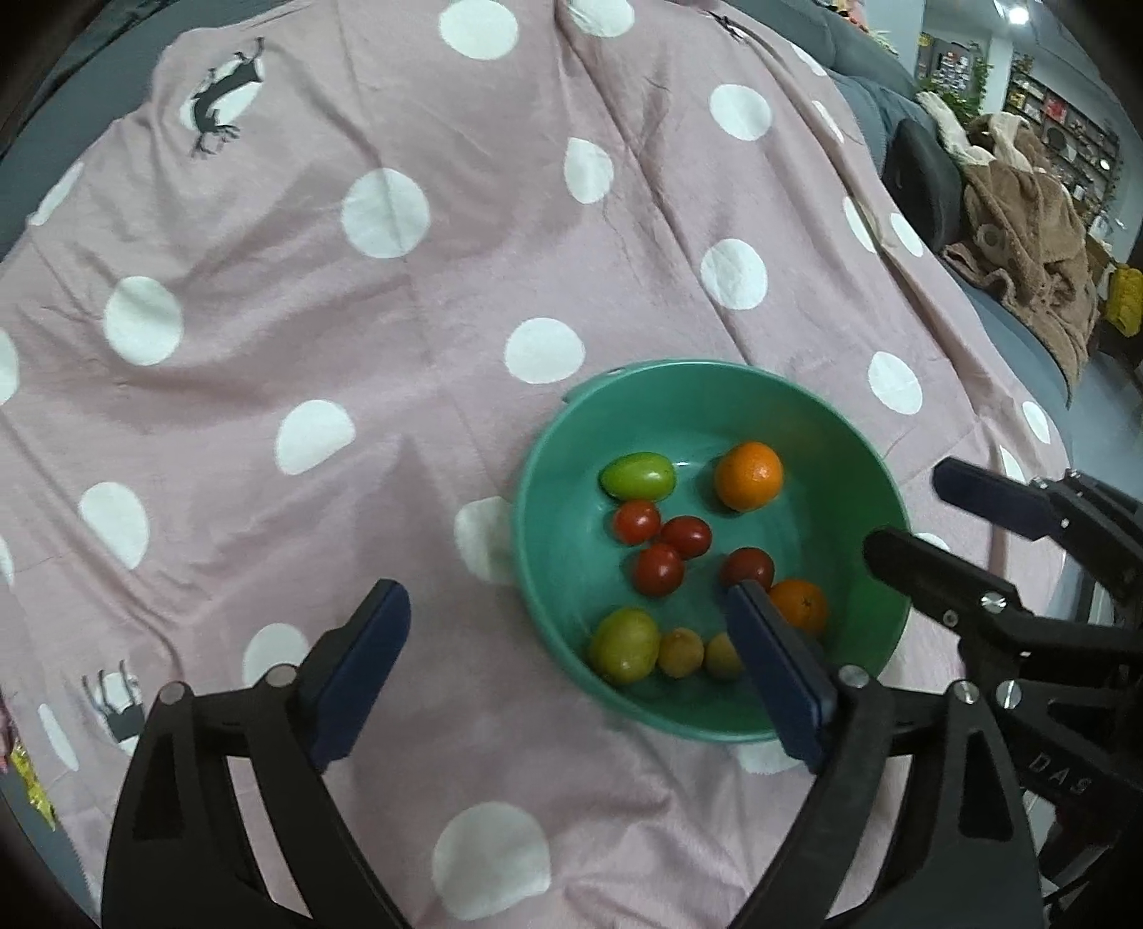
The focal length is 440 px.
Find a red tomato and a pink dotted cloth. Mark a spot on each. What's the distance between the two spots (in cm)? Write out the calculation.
Red tomato: at (636, 520), depth ≈ 24.8 cm
Pink dotted cloth: at (299, 314), depth ≈ 25.6 cm
Difference in the image plane ≈ 27.1 cm
Depth difference = 25.6 − 24.8 = 0.8 cm
Straight-line distance = √(difference in the image plane² + depth difference²) = √(27.1² + 0.8²) = 27.1 cm
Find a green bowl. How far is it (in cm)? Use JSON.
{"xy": [684, 411], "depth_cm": 26.8}
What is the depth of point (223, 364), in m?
0.233
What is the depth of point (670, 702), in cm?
19.8
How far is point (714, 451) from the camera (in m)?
0.284
